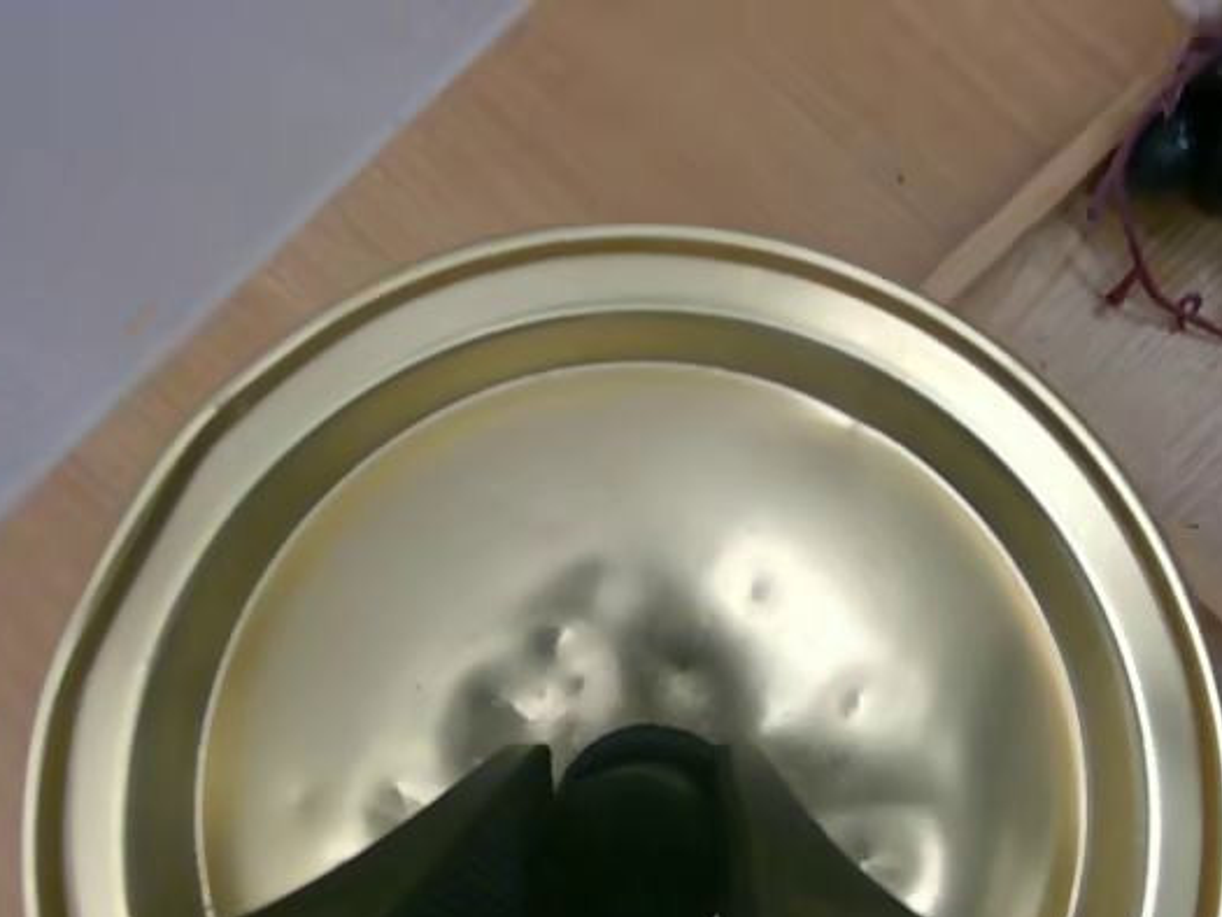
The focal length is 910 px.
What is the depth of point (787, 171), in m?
0.25
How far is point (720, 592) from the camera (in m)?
0.15
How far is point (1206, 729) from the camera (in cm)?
14.0
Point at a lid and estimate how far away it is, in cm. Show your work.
Location: (571, 487)
Edge pixels: (96, 579), (1213, 691)
Size in the image = sqrt((1213 - 96)**2 + (691 - 579)**2) = 1123 px
Actual size ~ 17.3 cm
Distance from the camera = focal length * actual size / size in the image = 910 * 17.3 / 1123 = 14.0 cm
